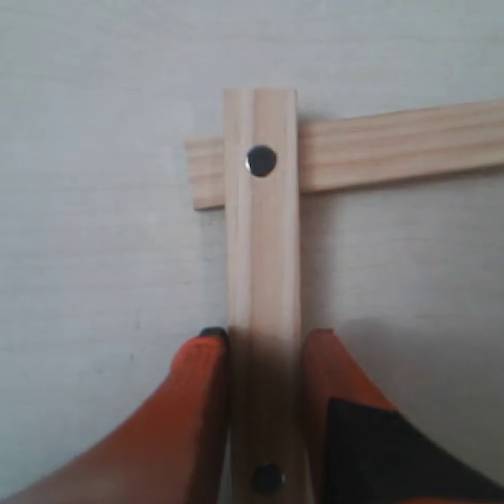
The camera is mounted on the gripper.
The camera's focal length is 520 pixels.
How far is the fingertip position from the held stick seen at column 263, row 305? That's about 19 mm.
